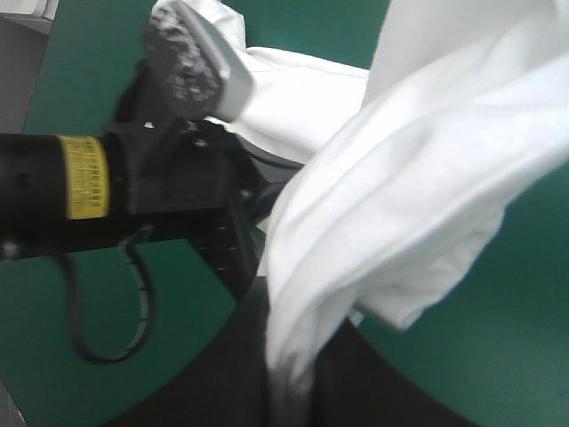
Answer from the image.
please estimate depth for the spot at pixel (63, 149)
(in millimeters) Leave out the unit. 193
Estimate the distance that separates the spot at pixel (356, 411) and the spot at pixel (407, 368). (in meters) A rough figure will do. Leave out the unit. 0.25
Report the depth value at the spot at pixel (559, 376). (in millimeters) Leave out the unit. 234
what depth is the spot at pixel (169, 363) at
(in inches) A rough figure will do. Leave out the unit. 17
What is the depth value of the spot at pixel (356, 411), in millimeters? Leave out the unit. 62
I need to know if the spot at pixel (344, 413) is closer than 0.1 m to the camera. yes
